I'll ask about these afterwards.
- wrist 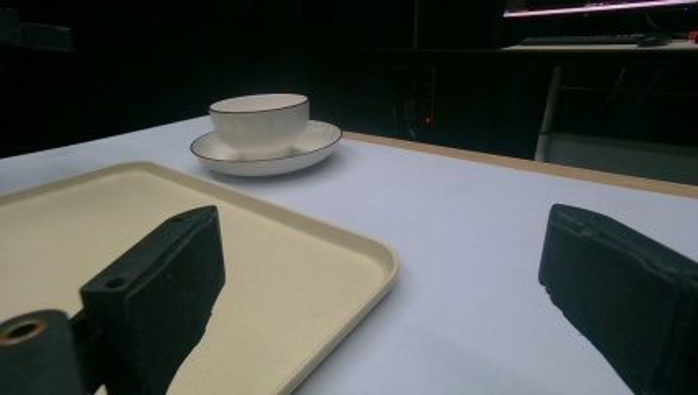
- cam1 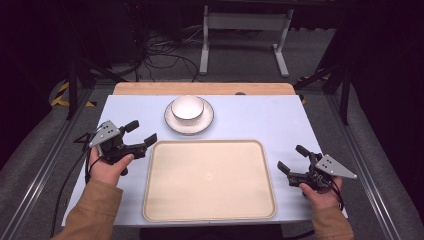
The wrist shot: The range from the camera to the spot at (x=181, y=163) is 446 millimeters.
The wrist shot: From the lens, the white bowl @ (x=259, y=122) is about 380 millimeters away.
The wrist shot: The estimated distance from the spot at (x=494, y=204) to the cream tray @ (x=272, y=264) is 202 millimeters.
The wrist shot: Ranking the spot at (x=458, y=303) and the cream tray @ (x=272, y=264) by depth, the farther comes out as the cream tray @ (x=272, y=264).
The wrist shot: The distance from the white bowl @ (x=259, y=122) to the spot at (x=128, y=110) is 668 millimeters.
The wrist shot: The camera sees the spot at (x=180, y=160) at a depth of 459 millimeters.
